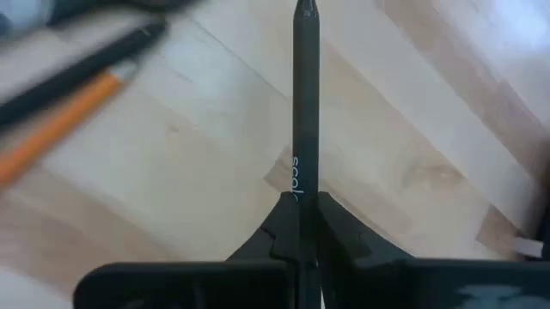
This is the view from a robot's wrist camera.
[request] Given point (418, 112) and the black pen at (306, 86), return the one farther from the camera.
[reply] point (418, 112)
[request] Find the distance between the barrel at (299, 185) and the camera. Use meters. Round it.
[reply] 0.09 m
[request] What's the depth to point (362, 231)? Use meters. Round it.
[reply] 0.07 m
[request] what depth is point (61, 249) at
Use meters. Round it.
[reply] 0.12 m
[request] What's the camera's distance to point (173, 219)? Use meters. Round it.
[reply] 0.13 m
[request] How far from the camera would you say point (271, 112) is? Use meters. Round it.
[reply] 0.15 m
